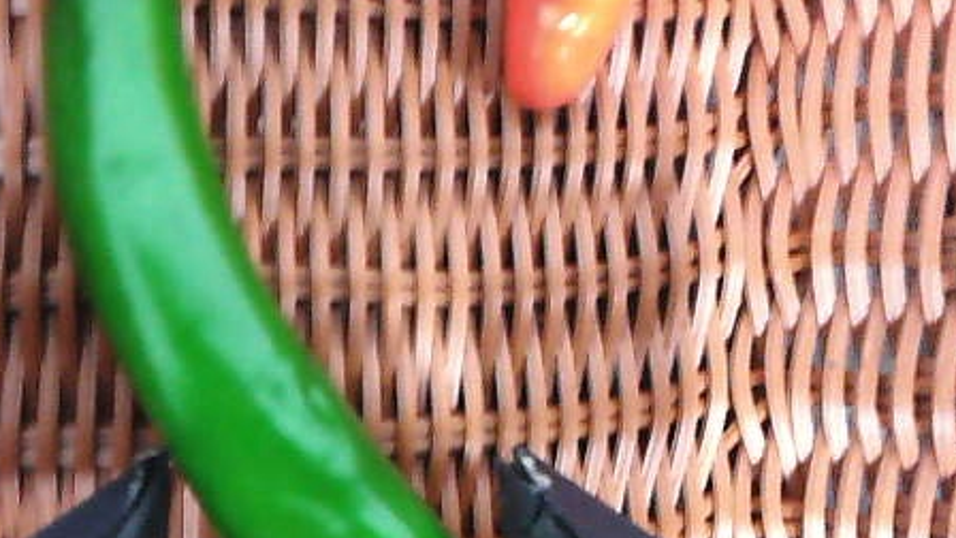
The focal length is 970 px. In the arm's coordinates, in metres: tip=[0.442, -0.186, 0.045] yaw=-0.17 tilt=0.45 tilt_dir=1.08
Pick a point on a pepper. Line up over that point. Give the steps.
Pepper: pixel (218, 351)
Spot straight below the gripper: (337, 483)
Gap right in the picture ≈ -0.016 m
Gap up in the picture ≈ 0.018 m
Picture right, in the arm's axes = (cos(yaw), sin(yaw)) = (cos(-0.17), sin(-0.17)) = (0.986, -0.169)
Picture up, in the arm's axes = (-sin(yaw), cos(yaw)) = (0.169, 0.986)
Move = gap right × picture right + gap up × picture up = -0.016 × (0.986, -0.169) + 0.018 × (0.169, 0.986) = (-0.013, 0.020) m
New position = tip + move = (0.442, -0.186) + (-0.013, 0.020) = (0.429, -0.166) m
Distance to move = √((-0.013)² + 0.020²) = 0.024 m
Lined up already (within 0.02 m)? 0.024 ≥ 0.02, so no
